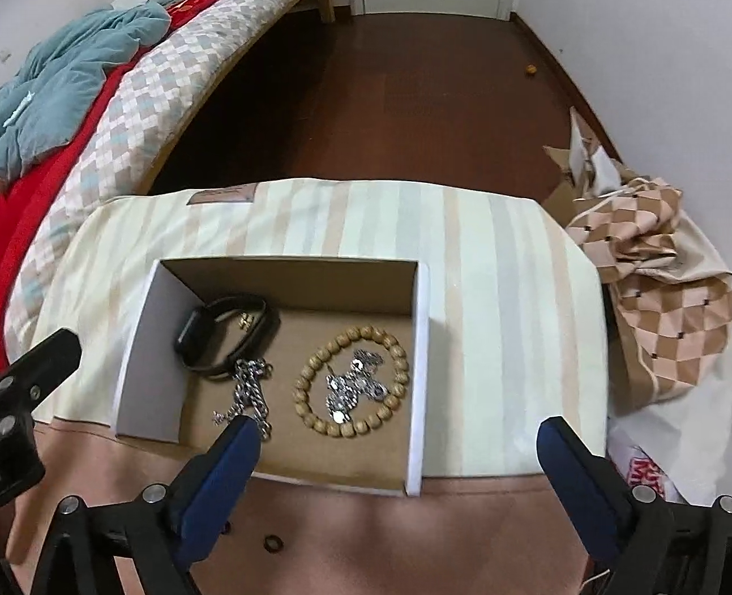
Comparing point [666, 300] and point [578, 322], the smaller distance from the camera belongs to point [578, 322].
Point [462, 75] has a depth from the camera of 115 cm.
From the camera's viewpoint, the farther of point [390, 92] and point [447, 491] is point [390, 92].
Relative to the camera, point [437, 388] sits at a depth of 22 cm.
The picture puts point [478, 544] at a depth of 17 cm.
